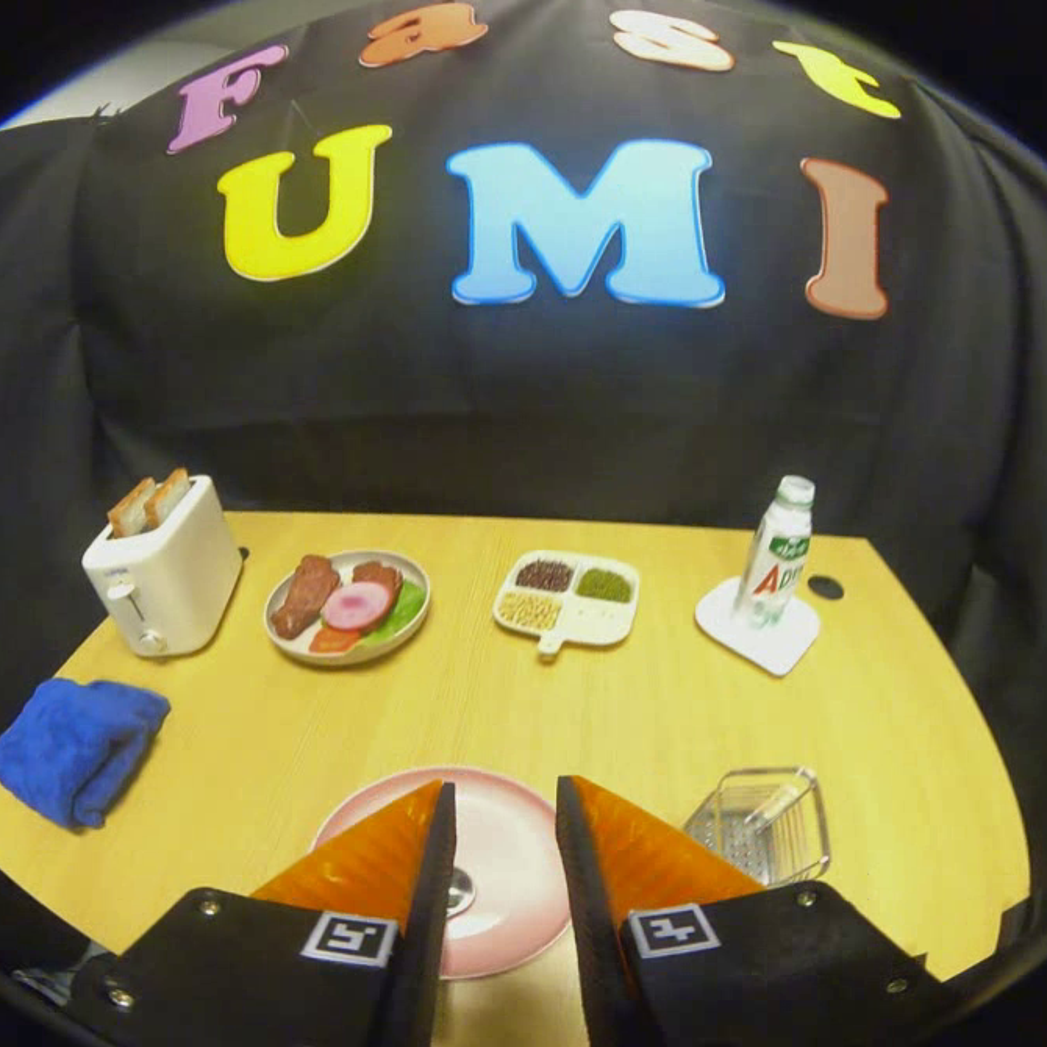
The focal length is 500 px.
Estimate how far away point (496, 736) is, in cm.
42.9
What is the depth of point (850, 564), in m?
0.63
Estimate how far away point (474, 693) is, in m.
0.47
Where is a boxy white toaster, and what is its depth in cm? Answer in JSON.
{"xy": [164, 582], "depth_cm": 42.9}
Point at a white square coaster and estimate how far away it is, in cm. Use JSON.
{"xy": [758, 644], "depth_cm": 50.1}
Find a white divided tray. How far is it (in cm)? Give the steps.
Pixel: (568, 600)
Edges: (498, 595), (635, 613)
Span in the image = √((635 - 498)² + (613 - 595)²) = 138 px
Physical span ≈ 15.8 cm
Depth = focal length × physical span / span in the image = 500 × 15.8 / 138 = 57.2 cm
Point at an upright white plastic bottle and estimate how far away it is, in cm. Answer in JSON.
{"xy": [780, 550], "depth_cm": 45.6}
